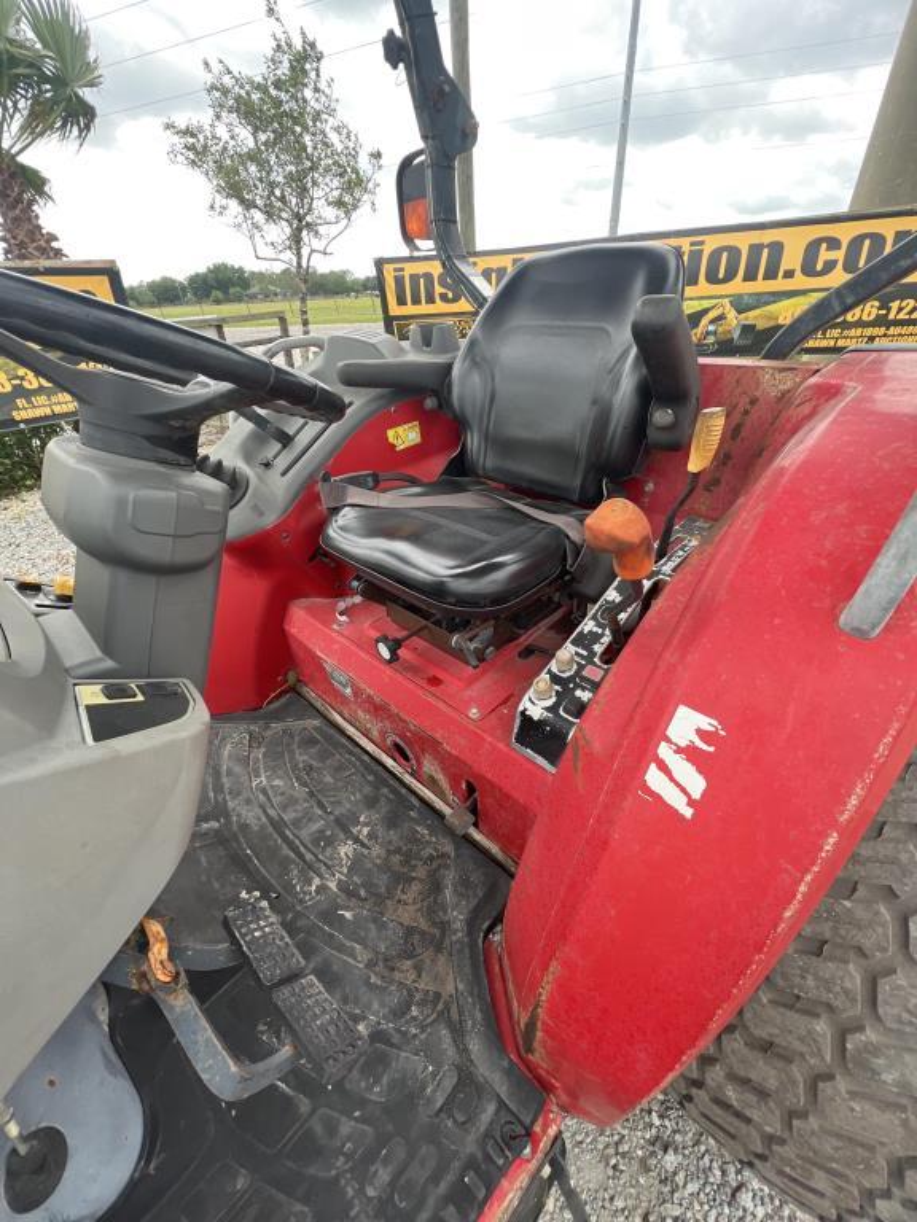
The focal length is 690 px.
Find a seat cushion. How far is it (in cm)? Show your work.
Position in the image: (449, 549)
Opposite edges: (325, 537), (564, 559)
Size in pixels = sqrt((564 - 325)**2 + (559 - 537)**2) = 240 px
True size ~ 40.6 cm
Distance from the camera = focal length * true size / size in pixels = 690 * 40.6 / 240 = 116.7 cm
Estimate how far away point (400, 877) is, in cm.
109.8
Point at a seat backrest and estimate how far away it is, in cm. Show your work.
Position in the image: (562, 369)
Opposite edges: (515, 484), (616, 242)
Size in pixels = sqrt((616 - 515)**2 + (484 - 242)**2) = 262 px
True size ~ 52.4 cm
Distance from the camera = focal length * true size / size in pixels = 690 * 52.4 / 262 = 138.0 cm
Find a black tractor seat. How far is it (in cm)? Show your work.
Position in the image: (535, 428)
Opposite edges: (408, 600), (669, 247)
Size in pixels = sqrt((669 - 408)**2 + (600 - 247)**2) = 439 px
True size ~ 84.0 cm
Distance from the camera = focal length * true size / size in pixels = 690 * 84.0 / 439 = 132.0 cm
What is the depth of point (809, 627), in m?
0.65
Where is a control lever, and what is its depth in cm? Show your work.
Position in the image: (694, 467)
Opposite edges: (656, 562), (718, 408)
Size in pixels = sqrt((718 - 656)**2 + (562 - 408)**2) = 166 px
True size ~ 22.9 cm
Distance from the camera = focal length * true size / size in pixels = 690 * 22.9 / 166 = 95.2 cm
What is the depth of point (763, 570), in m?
0.69
